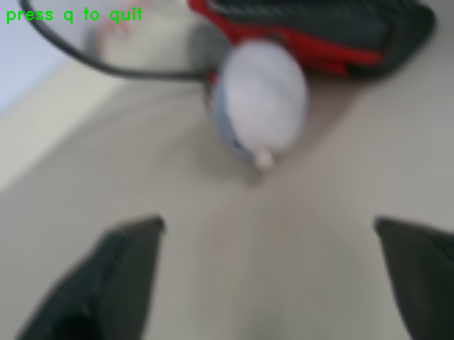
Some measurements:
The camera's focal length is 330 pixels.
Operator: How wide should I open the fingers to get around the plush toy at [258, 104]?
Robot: About 6.7 cm.
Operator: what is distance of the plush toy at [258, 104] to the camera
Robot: About 20.7 cm.
